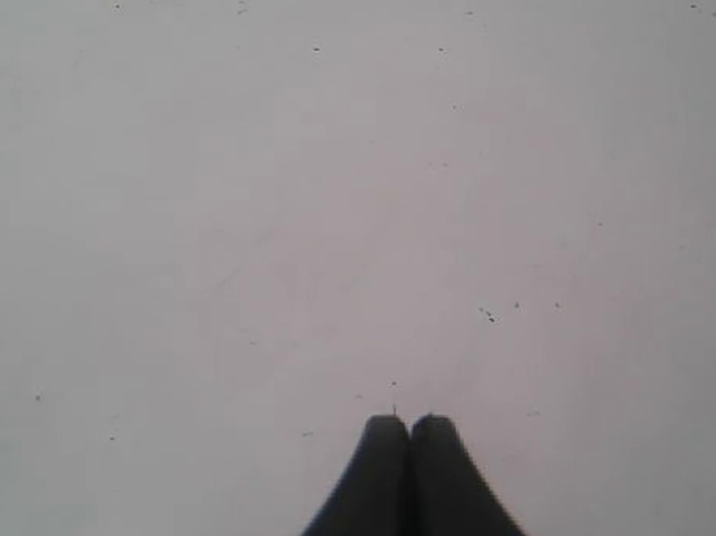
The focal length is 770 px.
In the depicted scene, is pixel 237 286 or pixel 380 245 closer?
pixel 237 286

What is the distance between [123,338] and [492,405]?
0.145m

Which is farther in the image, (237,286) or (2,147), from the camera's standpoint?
(2,147)

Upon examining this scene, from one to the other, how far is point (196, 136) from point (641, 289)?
0.230 m

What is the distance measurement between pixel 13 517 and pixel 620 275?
27.4 cm

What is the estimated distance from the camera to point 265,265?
33.9 centimetres

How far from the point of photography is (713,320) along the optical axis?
1.184 ft

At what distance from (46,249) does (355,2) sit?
0.900ft

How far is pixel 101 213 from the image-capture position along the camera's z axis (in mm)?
344

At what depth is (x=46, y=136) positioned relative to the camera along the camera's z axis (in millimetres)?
372

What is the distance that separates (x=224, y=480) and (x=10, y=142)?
0.647 ft

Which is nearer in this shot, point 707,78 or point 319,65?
point 319,65

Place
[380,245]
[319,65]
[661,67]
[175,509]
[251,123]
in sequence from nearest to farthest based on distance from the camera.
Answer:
[175,509], [380,245], [251,123], [319,65], [661,67]

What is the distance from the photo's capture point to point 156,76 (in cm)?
41.9

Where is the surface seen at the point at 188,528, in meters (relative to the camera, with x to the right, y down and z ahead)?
(-0.055, 0.084, 0.256)

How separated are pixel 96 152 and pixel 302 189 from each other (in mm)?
96

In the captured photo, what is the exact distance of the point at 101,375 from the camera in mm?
289

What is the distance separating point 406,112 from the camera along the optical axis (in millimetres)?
433

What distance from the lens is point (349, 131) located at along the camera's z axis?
1.355 feet

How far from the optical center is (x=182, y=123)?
0.395 meters

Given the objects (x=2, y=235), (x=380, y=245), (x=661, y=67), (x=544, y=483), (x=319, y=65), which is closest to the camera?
(x=544, y=483)

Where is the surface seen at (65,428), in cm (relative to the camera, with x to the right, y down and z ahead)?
(-10.0, 5.5, 27.3)

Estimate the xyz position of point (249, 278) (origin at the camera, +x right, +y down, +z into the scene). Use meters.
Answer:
(-0.046, 0.004, 0.332)
